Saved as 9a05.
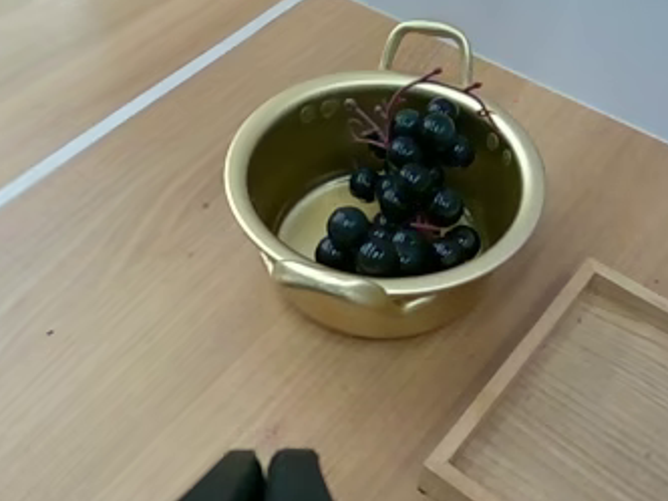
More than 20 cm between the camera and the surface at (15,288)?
Yep.
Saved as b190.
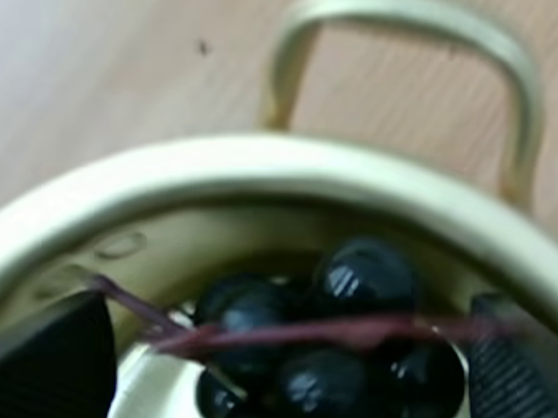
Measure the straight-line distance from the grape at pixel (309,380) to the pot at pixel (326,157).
Around 3.8 cm.
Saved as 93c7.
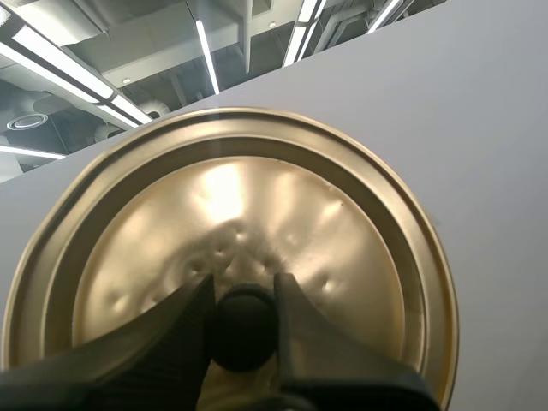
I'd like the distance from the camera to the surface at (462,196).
Around 34.5 cm.
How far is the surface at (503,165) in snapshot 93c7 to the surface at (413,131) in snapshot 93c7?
Around 10.3 cm.
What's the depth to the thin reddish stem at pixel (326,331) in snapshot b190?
Around 11.4 cm.
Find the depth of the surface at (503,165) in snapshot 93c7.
Around 35.0 cm.
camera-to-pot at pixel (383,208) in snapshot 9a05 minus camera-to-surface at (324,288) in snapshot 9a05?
Around 9.0 cm.
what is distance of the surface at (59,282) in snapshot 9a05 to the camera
Around 44.6 cm.
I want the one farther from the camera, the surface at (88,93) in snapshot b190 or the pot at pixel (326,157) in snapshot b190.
The surface at (88,93) in snapshot b190.
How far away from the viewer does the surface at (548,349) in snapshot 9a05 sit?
Around 40.5 cm.
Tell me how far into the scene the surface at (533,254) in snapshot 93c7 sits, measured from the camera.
Around 34.0 cm.
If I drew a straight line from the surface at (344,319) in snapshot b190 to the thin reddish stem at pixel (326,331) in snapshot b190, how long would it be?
Around 0.4 cm.
